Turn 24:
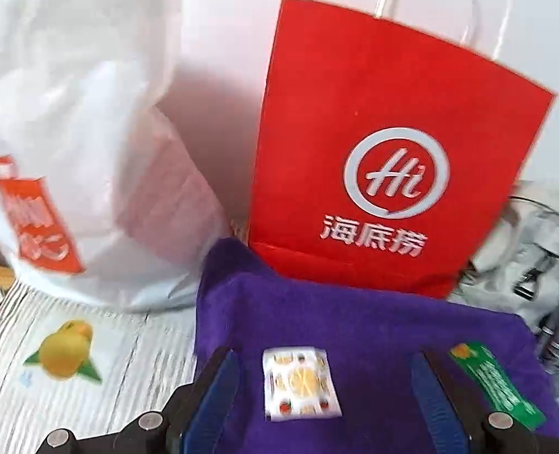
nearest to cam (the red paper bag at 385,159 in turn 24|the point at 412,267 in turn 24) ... the red paper bag at 385,159 in turn 24
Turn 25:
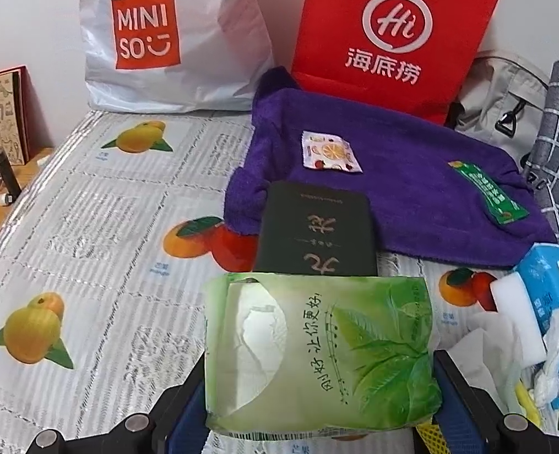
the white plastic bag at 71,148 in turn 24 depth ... 17 cm
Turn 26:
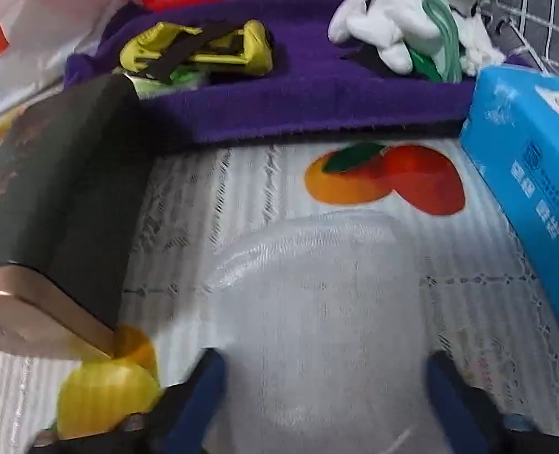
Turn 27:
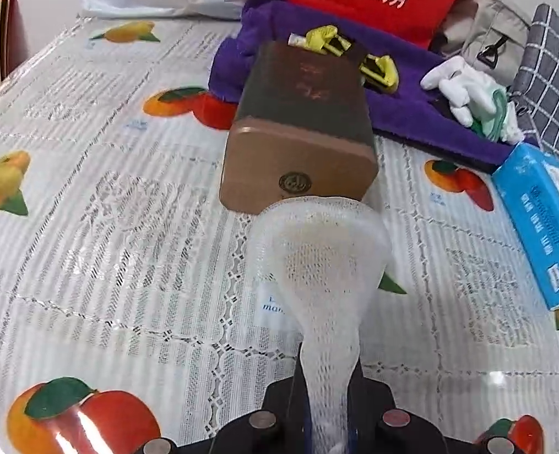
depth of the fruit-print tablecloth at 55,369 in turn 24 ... 24 cm
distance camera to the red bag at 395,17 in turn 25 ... 33 cm
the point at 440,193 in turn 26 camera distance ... 16 cm
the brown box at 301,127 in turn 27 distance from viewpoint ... 17 cm
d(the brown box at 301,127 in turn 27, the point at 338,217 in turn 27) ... 5 cm
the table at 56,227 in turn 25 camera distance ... 27 cm
